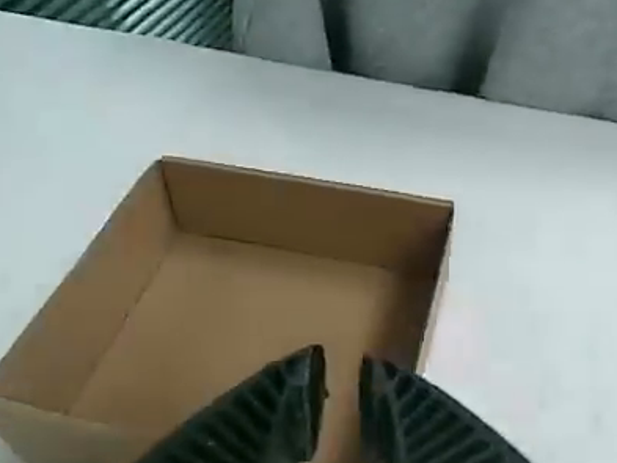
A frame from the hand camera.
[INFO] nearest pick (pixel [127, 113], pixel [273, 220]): pixel [273, 220]
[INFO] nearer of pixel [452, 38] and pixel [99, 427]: pixel [99, 427]
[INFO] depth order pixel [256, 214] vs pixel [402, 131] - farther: pixel [402, 131]
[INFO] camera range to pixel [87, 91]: 54.9 cm
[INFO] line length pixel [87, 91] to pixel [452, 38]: 27.2 cm
